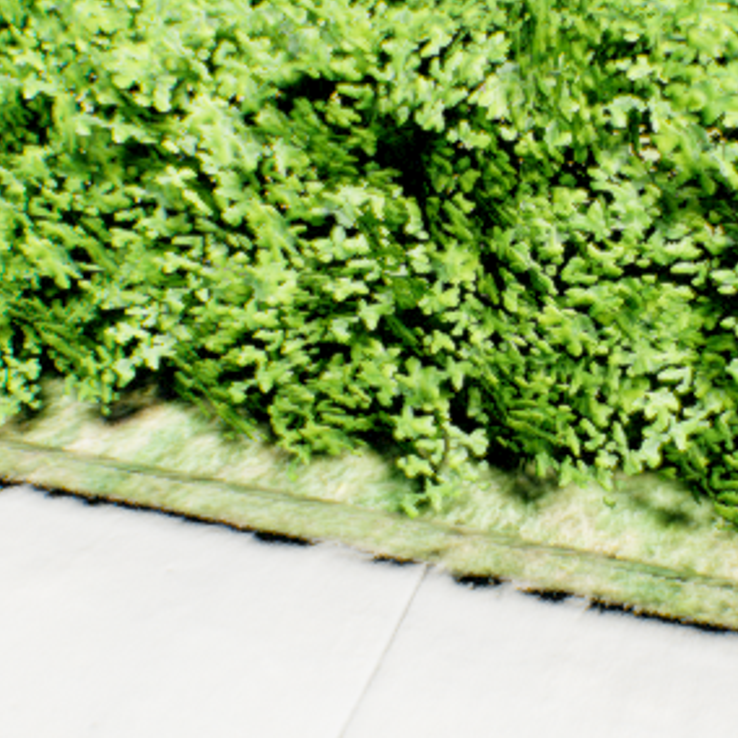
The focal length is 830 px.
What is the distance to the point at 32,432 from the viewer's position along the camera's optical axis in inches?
201

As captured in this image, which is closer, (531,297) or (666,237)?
(666,237)

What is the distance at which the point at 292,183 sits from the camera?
11.3ft

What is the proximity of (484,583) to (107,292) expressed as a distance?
2.21 m

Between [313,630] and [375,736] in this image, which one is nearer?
[375,736]

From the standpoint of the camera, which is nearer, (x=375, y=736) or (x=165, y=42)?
(x=375, y=736)

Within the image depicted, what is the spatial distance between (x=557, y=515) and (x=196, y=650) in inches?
62.0

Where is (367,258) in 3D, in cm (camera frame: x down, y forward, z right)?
(-49, 366, 2)

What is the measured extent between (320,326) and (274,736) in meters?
1.64

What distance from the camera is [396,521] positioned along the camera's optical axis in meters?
3.88

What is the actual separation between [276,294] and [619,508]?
5.96 ft

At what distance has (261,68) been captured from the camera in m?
3.23

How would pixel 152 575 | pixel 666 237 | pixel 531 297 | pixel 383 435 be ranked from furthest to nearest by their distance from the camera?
pixel 383 435 > pixel 152 575 > pixel 531 297 > pixel 666 237

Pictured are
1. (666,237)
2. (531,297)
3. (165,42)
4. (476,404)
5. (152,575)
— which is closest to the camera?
(666,237)

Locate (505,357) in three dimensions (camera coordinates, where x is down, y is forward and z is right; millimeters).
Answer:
(-51, 3114, 531)

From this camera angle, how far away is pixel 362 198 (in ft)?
11.0

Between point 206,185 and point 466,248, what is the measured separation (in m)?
1.13

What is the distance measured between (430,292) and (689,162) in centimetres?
110

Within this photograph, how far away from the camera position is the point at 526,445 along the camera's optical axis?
11.7 feet

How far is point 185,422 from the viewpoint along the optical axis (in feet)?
16.2

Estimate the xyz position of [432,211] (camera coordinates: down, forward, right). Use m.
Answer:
(-0.64, 3.30, 0.27)

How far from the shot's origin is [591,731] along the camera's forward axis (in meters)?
2.84

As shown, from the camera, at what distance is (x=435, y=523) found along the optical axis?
3.88 metres
